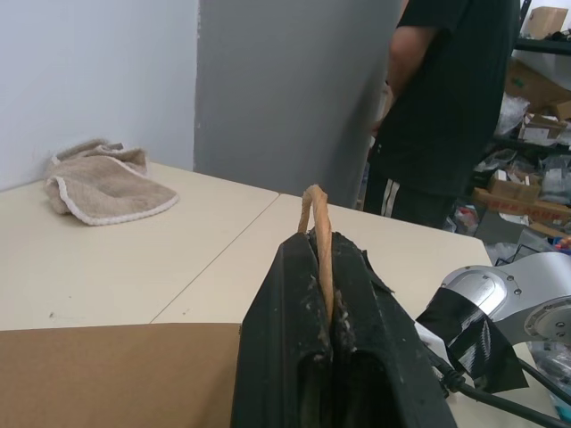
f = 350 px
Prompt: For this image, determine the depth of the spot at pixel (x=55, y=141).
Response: The z-distance from the camera to the spot at pixel (x=55, y=141) is 66 centimetres.

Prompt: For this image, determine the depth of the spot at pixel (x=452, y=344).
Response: The z-distance from the camera to the spot at pixel (x=452, y=344) is 25 centimetres.

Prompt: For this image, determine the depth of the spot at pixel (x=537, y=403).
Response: The z-distance from the camera to the spot at pixel (x=537, y=403) is 31 centimetres.

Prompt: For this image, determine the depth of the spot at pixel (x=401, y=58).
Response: The z-distance from the camera to the spot at pixel (x=401, y=58) is 83 centimetres.

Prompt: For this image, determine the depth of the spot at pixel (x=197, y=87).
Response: The z-distance from the camera to the spot at pixel (x=197, y=87) is 101 centimetres.

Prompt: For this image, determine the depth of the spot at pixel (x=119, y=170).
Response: The z-distance from the camera to the spot at pixel (x=119, y=170) is 64 centimetres.

